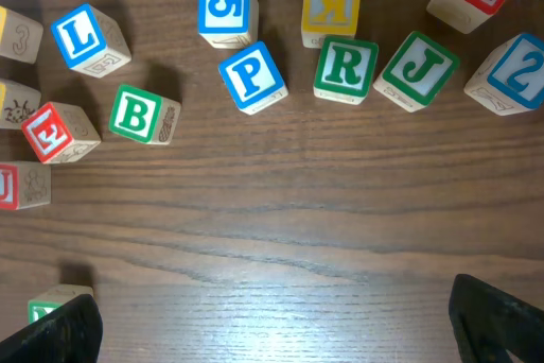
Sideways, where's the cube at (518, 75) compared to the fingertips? Right 12.9 centimeters
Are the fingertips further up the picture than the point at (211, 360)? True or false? True
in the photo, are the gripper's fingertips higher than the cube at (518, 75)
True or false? False
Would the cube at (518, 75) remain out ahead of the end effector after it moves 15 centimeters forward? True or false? False
